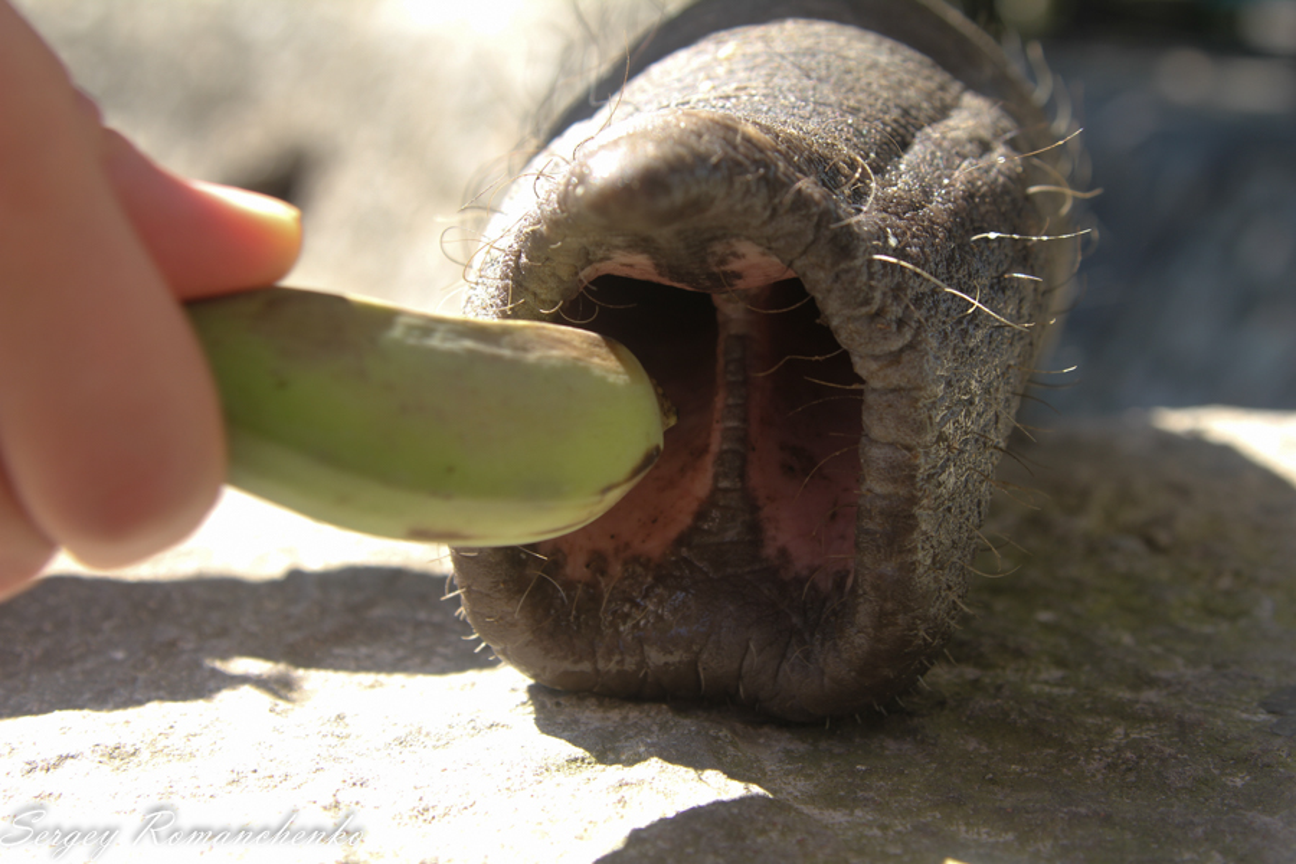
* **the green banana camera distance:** 21.1cm.
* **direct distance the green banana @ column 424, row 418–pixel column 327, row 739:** 8.5cm.
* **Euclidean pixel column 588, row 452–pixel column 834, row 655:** 6.7cm.
